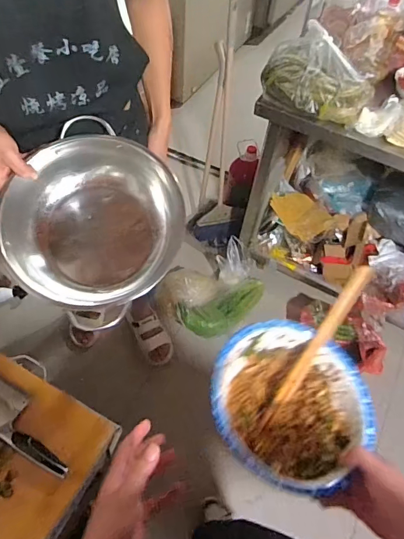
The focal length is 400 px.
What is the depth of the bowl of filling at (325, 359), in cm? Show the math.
Edge pixels: (293, 321), (293, 493)
Actual size: about 20.6 cm
Apparent size = 493 - 321 = 172 px
Distance = focal length * actual size / apparent size = 400 * 20.6 / 172 = 47.9 cm
